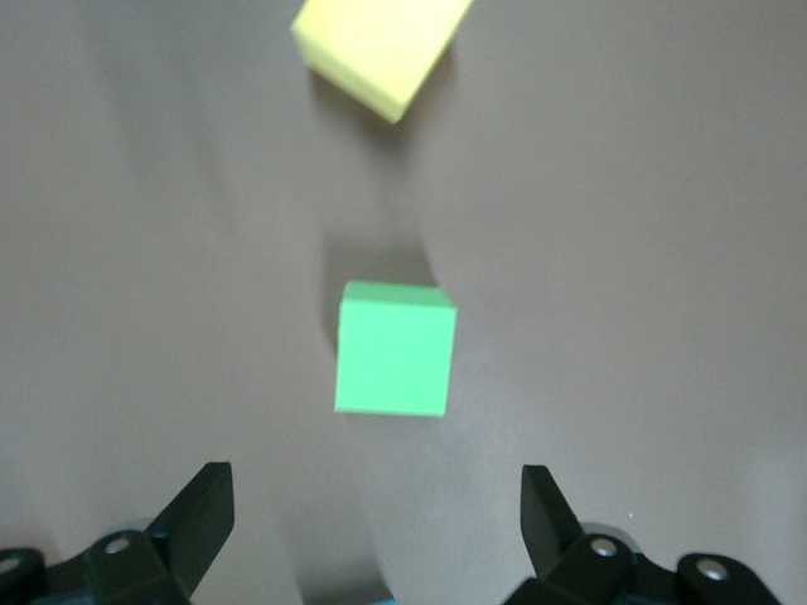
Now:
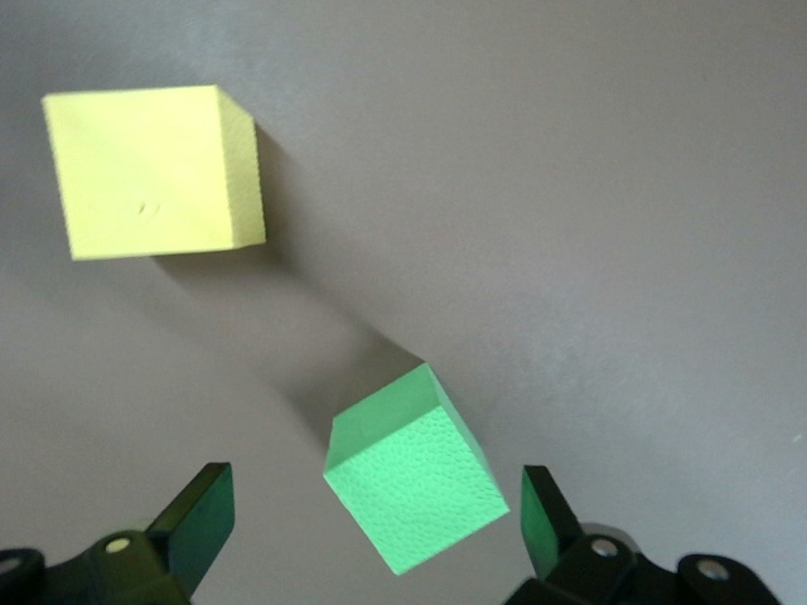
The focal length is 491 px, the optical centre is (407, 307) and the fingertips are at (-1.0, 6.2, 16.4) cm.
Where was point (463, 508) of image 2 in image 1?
[416, 392]
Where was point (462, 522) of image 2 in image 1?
[407, 401]
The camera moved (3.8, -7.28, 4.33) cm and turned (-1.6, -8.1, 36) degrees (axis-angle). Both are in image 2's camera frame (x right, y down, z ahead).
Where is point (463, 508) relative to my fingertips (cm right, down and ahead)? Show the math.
In image 1: (416, 392)
Lens distortion: small
Without the rotation = (416, 392) rotated by (1.6, 8.1, -36) degrees = (527, 337)
Disparity in y = 337 - 508 = -171 px
Pixels from centre = 337 - 307 = 30 px
Depth = (focal length * move down - pixels from centre * move ahead) / disparity = (491 * (-7.28) - 30 * 4.33) / (-171) = (-3574.48 - 129.9) / (-171) = -3704.38 / (-171) = 21.7 cm
Right of the camera = (x - centre x) * depth / focal length = (463 - 407) * 21.7 / 491 = 2.5 cm
Down from the camera = (y - centre y) * depth / focal length = (508 - 307) * 21.7 / 491 = 8.9 cm
From the fingertips = (right, down, depth) - fingertips = (2.5, 8.9, 21.7) - (-1.0, 6.2, 16.4) = (3.5, 2.7, 5.3) cm
Between the fingers? no
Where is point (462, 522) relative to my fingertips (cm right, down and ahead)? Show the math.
In image 1: (407, 401)
Lens distortion: small
Without the rotation = (407, 401) rotated by (1.6, 8.1, -36) degrees = (524, 350)
Disparity in y = 350 - 522 = -172 px
Pixels from centre = 350 - 307 = 43 px
Depth = (focal length * move down - pixels from centre * move ahead) / disparity = (491 * (-7.28) - 43 * 4.33) / (-172) = (-3574.48 - 186.19) / (-172) = -3760.67 / (-172) = 21.9 cm
Right of the camera = (x - centre x) * depth / focal length = (462 - 407) * 21.9 / 491 = 2.5 cm
Down from the camera = (y - centre y) * depth / focal length = (522 - 307) * 21.9 / 491 = 9.6 cm
From the fingertips = (right, down, depth) - fingertips = (2.5, 9.6, 21.9) - (-1.0, 6.2, 16.4) = (3.5, 3.4, 5.5) cm
Between the fingers? no
